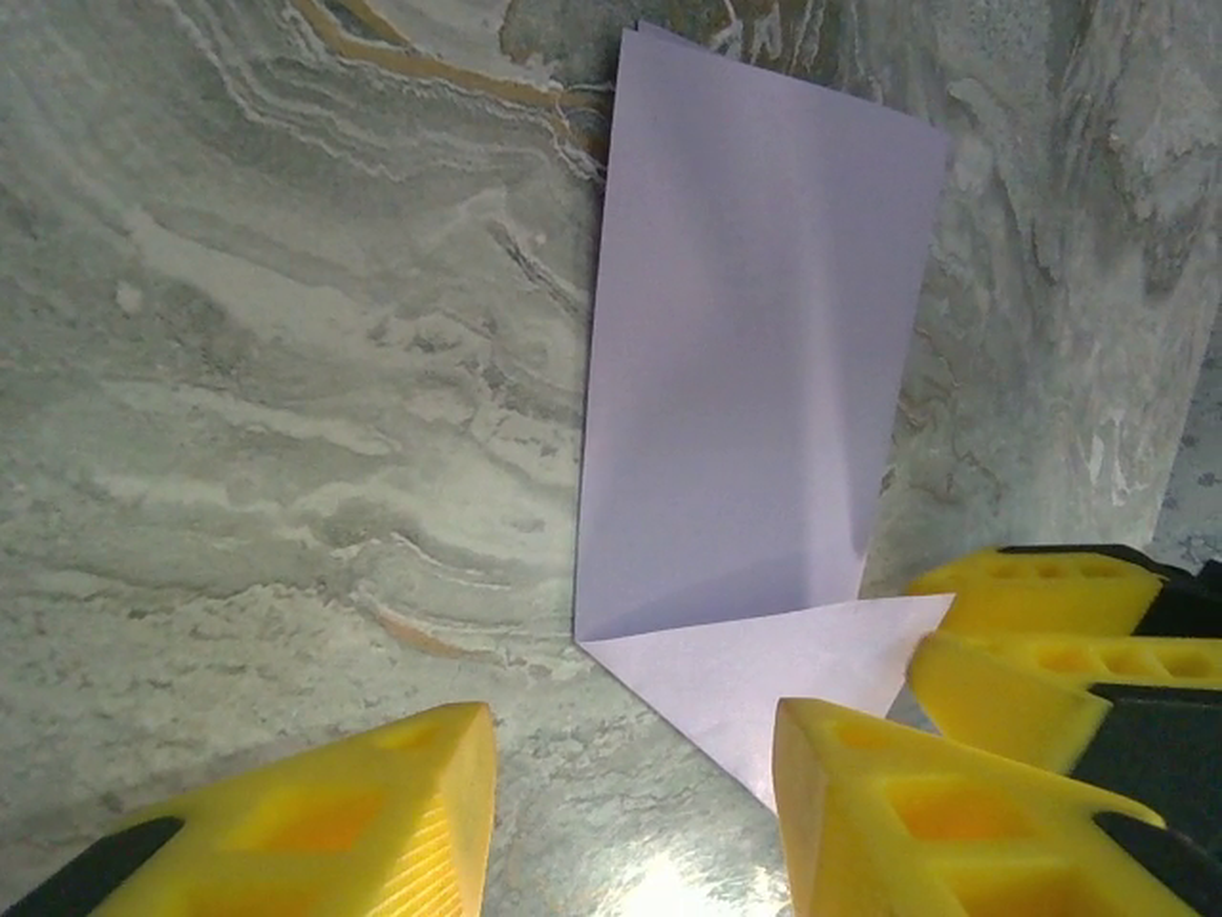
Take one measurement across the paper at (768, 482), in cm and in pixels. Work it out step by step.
Physical size ≈ 16.2 cm
Endpoints: (746, 786), (798, 83)
Size in the image = √((798 - 746)² + (786 - 83)²) = 705 px
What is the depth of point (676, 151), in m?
0.124
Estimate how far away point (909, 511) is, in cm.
22.5
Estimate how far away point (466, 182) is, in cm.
9.9
